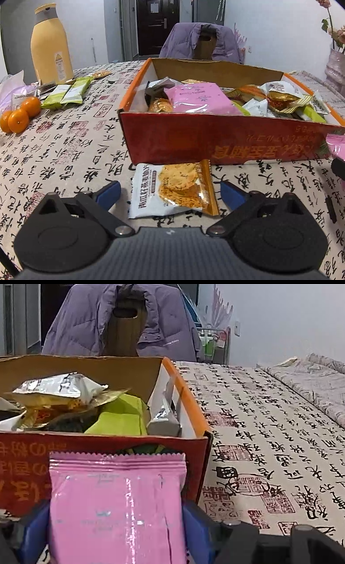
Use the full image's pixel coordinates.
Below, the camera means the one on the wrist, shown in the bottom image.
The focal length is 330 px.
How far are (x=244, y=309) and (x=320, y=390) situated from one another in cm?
133.1

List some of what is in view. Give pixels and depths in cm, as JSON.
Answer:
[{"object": "pink packet", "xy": [116, 521], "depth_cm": 12.5}]

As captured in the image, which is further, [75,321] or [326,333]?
[75,321]

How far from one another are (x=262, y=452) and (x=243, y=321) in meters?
1.624

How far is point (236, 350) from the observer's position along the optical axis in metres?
1.952

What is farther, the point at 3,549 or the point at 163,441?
the point at 163,441

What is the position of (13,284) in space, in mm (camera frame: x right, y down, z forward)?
(-1801, -1673, 3314)

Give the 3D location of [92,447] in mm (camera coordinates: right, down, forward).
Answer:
(-47, 14, 190)

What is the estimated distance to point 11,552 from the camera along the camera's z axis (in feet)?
0.232

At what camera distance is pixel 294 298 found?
1225 mm

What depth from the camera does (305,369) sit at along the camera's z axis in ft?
2.483

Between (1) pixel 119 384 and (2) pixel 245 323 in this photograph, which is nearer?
(1) pixel 119 384

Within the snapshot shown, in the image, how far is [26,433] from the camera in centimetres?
18.0

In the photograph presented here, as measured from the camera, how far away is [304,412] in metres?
0.493

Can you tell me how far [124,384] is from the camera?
1.343ft

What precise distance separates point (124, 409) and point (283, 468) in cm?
17.2

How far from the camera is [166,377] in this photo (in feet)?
1.205

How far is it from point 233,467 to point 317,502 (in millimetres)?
89
